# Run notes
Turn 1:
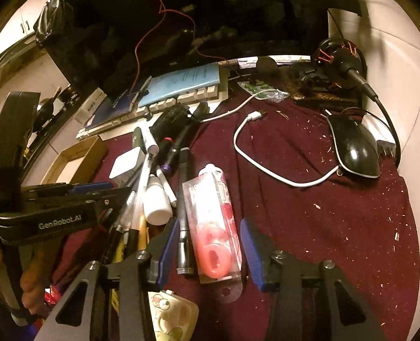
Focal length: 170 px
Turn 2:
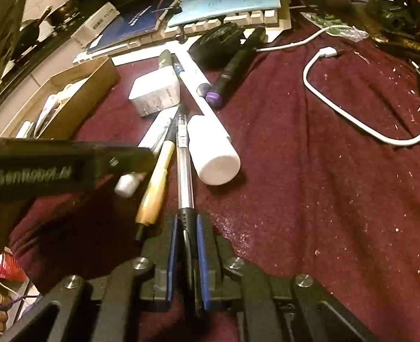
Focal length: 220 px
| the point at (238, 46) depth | 0.204 meters |
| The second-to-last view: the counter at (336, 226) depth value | 0.107 meters |
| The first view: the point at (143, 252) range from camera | 0.076 meters |
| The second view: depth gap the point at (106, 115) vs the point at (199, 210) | 0.100 meters |
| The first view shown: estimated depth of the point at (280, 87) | 0.259 meters |
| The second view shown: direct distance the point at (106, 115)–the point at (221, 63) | 0.144 meters |
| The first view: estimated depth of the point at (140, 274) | 0.062 meters |
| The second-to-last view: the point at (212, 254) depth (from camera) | 0.113 meters |
